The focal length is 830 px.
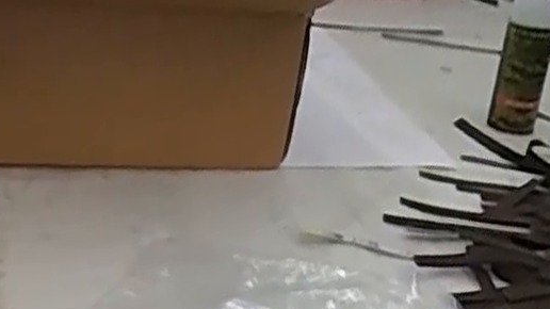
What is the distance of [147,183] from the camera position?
0.89 metres

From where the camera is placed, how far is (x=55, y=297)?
0.70m

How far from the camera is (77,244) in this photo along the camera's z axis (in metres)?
0.78

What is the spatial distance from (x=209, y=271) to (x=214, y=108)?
2.620ft

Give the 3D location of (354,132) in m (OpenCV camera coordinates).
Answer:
(0.121, -0.034, 1.284)

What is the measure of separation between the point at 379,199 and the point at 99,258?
311 mm

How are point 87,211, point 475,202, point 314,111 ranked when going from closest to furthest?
point 87,211
point 475,202
point 314,111

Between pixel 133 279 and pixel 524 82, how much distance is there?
0.61 meters

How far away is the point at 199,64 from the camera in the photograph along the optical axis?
1.36m

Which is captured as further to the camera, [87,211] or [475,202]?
[475,202]

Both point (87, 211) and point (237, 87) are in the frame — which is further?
point (237, 87)

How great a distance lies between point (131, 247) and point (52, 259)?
0.07m

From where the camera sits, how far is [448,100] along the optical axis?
1.34 metres

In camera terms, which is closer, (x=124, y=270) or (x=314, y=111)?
(x=124, y=270)

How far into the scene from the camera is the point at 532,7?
1038 mm

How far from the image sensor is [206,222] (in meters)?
0.82

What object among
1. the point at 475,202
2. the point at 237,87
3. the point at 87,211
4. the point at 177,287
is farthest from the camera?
the point at 237,87

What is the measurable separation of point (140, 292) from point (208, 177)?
0.23 metres

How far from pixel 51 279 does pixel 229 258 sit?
16.0 centimetres

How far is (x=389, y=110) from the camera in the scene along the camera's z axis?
129.8 cm

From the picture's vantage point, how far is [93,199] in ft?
2.79

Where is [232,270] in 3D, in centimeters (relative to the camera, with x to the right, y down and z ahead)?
(-3.8, 10.3, 74.3)

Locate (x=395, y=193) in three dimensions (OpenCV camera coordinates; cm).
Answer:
(13.2, 4.2, 92.0)
